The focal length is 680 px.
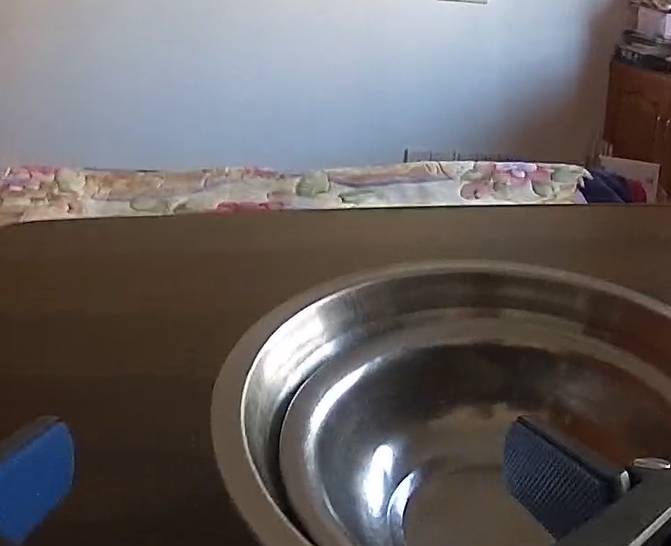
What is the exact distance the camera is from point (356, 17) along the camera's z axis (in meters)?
2.04

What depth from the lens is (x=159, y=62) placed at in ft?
6.57

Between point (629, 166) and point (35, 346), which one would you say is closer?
point (35, 346)

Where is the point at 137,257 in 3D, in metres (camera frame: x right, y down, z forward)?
(-0.130, -0.010, 0.432)

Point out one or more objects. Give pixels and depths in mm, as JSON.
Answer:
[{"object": "dark wooden table", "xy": [107, 310], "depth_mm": 365}, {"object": "floral cover", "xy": [269, 183], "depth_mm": 1393}]

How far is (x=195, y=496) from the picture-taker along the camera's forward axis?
9.42 inches

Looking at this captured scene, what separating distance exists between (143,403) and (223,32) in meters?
1.91

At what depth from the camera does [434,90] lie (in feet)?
7.09

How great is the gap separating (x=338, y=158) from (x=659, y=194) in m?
1.06

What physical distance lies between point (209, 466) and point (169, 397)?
52 mm

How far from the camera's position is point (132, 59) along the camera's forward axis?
78.19 inches

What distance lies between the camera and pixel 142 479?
0.24 meters

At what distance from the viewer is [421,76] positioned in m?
2.14

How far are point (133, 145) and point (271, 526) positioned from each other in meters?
2.12

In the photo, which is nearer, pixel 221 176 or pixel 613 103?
pixel 221 176

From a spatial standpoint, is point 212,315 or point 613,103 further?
point 613,103

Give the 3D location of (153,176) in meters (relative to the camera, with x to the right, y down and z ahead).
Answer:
(-0.392, -0.209, 1.411)

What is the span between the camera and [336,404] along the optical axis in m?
0.20
